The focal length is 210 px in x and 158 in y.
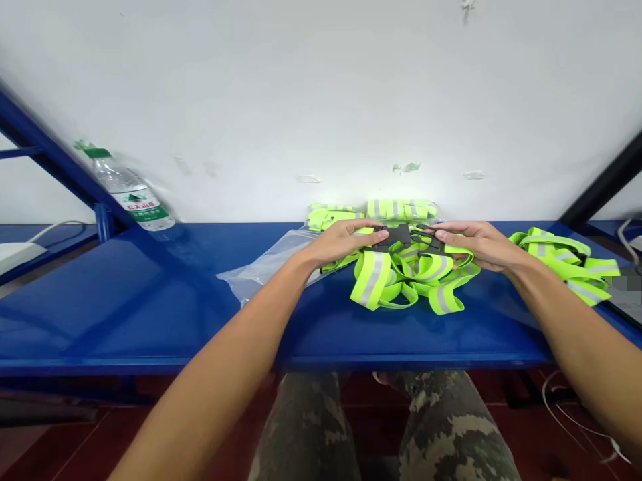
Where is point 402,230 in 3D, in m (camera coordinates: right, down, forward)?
(0.119, -0.020, 0.289)

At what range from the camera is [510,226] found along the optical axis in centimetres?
51.5

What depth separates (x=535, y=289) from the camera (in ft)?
0.701

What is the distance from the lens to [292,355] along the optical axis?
0.302 metres

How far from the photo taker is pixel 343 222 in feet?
0.985

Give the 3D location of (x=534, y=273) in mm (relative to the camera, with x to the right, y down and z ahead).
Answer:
(256, 53, 214)

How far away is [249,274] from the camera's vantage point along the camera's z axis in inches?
14.21

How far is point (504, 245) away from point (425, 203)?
22.8 centimetres

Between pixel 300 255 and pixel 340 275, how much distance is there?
0.139m

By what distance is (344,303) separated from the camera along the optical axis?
0.351 meters

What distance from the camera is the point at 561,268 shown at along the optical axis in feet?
0.863

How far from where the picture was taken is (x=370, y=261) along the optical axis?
0.270 metres

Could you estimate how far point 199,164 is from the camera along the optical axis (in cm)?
49.9

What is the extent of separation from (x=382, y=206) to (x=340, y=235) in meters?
0.205

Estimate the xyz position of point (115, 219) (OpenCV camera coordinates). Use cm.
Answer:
(-49.2, -6.8, 60.6)
